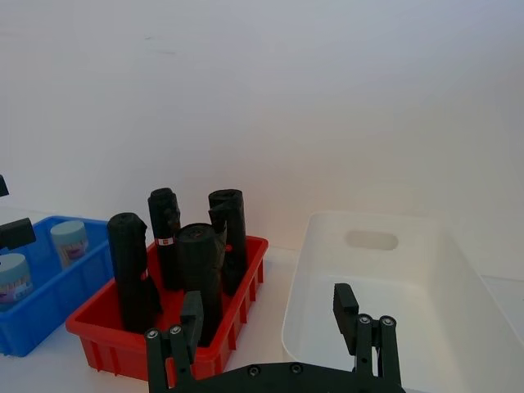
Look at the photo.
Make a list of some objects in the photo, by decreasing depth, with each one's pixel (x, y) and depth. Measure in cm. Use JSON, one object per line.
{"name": "small jar with lid", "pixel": [70, 238], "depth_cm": 51.5}
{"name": "black plastic bag roll", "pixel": [164, 213], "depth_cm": 45.1}
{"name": "black plastic bag roll", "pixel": [226, 208], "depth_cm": 42.9}
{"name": "blue plastic basket", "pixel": [56, 293], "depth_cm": 42.4}
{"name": "black plastic bag roll", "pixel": [138, 296], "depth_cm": 39.5}
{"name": "white plastic bin", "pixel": [453, 336], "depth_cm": 38.5}
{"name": "red plastic basket", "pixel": [106, 346], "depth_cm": 34.5}
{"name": "black plastic bag roll", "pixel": [200, 248], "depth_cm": 32.8}

